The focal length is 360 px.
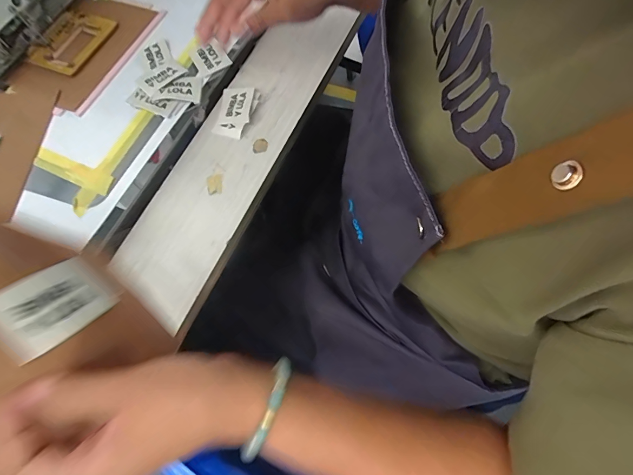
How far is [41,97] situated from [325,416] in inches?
22.29

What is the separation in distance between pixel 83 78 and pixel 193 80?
176 millimetres

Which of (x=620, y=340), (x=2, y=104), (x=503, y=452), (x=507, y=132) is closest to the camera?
(x=620, y=340)

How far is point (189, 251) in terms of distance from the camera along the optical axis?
15.16 inches

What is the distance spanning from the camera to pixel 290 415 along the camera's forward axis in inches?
8.82

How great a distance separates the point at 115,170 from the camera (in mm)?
411

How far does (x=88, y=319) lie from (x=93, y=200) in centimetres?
22.2

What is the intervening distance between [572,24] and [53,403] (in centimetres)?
29.4

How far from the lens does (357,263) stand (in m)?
0.43

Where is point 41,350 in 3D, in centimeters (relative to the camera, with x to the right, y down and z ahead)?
(-15.4, 6.4, 20.4)

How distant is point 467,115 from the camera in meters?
0.18

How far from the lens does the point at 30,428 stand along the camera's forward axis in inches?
7.82

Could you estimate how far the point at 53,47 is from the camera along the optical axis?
1.624 feet

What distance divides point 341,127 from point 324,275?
287mm

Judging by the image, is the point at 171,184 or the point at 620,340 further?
the point at 171,184

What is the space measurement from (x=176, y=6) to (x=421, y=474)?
0.64 meters

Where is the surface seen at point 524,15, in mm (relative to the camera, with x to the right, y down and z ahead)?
(90, -96, 156)

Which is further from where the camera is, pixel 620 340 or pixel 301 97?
pixel 301 97

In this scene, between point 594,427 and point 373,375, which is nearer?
point 594,427

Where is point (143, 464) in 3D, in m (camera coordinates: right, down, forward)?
(-0.093, 0.121, 0.194)

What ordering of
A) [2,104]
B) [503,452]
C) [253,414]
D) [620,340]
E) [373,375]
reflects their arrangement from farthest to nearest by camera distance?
[2,104], [373,375], [503,452], [253,414], [620,340]

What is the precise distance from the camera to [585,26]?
13.0 centimetres

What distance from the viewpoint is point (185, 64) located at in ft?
1.52
